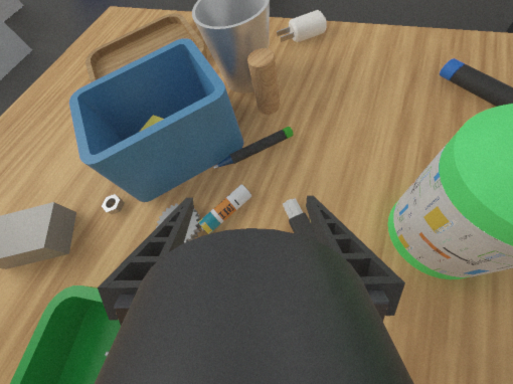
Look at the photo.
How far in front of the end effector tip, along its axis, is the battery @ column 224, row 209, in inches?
about 1.7 in
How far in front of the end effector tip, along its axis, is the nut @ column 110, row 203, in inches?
about 3.1 in
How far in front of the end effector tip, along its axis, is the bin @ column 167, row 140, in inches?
about 2.1 in
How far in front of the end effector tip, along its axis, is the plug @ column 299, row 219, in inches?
about 1.1 in
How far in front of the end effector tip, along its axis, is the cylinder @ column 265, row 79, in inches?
about 4.2 in
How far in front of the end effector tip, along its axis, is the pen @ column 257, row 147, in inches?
about 3.7 in
